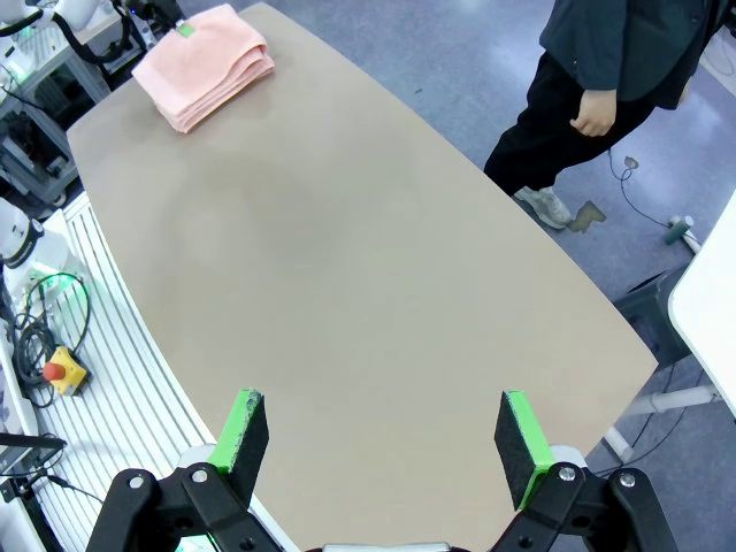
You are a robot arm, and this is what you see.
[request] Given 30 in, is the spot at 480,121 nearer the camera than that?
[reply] no
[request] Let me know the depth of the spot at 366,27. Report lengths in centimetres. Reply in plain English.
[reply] The z-distance from the camera to the spot at 366,27 is 206.5 cm.
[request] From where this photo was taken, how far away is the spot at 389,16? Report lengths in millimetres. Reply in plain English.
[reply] The camera sees the spot at 389,16 at a depth of 2093 mm.
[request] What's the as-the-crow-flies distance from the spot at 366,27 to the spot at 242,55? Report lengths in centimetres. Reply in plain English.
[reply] The spot at 366,27 and the spot at 242,55 sit about 172.5 cm from each other.
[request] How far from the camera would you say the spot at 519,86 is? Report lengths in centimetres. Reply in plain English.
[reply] In camera coordinates, the spot at 519,86 has a depth of 188.1 cm.
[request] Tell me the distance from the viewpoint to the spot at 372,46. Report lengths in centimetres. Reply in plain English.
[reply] The range from the camera to the spot at 372,46 is 200.2 cm.
